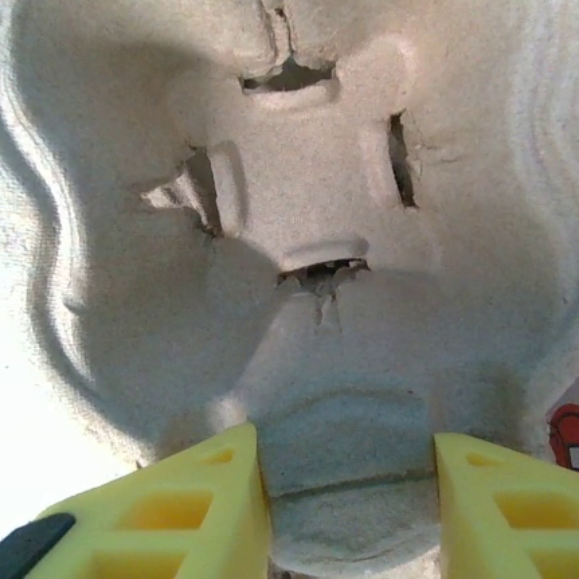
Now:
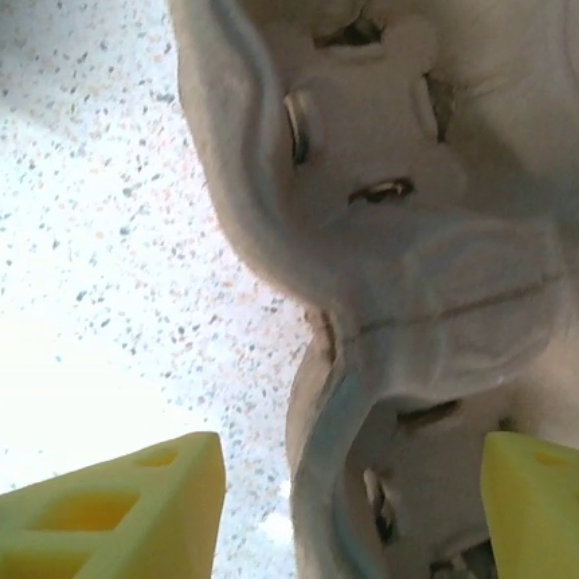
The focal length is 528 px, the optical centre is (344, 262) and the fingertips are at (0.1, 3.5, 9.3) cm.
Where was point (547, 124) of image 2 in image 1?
[506, 225]
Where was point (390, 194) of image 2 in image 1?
[339, 268]
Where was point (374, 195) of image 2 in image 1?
[316, 271]
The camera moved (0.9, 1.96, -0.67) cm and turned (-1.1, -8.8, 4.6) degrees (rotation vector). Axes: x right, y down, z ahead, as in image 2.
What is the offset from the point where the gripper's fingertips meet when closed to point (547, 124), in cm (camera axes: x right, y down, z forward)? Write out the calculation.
In image 1: (506, 225)
Lens distortion: small
Corrected for the turn = (506, 225) rotated by (1.1, 8.8, -4.6) degrees = (596, 195)
Shift in y = 195 - 124 = 71 px
Pixels from centre = 195 - 262 = -67 px
Depth = (focal length * move down - pixels from centre * move ahead) / shift = (528 * 1.96 - (-67) * (-0.67)) / 71 = (1034.88 - 44.89) / 71 = 989.99 / 71 = 13.9 cm
Right of the camera = (x - centre x) * depth / focal length = (547 - 344) * 13.9 / 528 = 5.3 cm
Down from the camera = (y - centre y) * depth / focal length = (124 - 262) * 13.9 / 528 = -3.6 cm
Offset = (right, down, depth) - fingertips = (5.3, -3.6, 13.9) - (0.1, 3.5, 9.3) = (5.2, -7.1, 4.6) cm
Between the fingers? no
